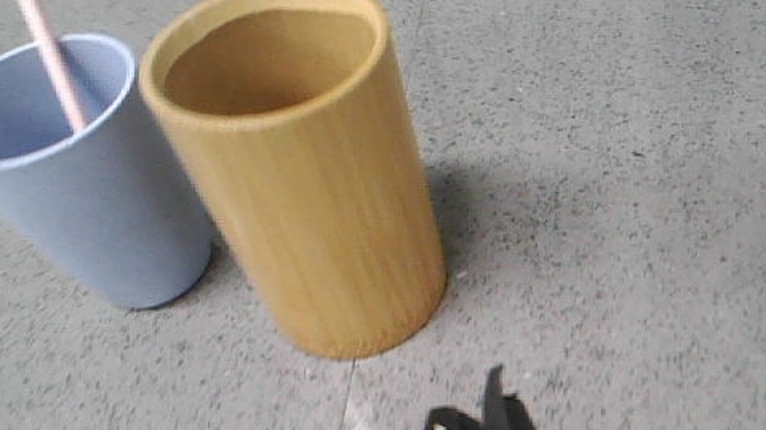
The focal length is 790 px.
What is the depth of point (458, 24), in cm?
48.1
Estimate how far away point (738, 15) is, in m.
0.449
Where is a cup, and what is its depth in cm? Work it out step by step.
Pixel: (104, 200)
Opposite edges: (15, 50), (133, 307)
Size in the image = √((133 - 15)² + (307 - 50)²) = 283 px
Real size ≈ 11.6 cm
Depth = focal length · real size / size in the image = 790 · 11.6 / 283 = 32.4 cm
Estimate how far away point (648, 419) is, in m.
0.296
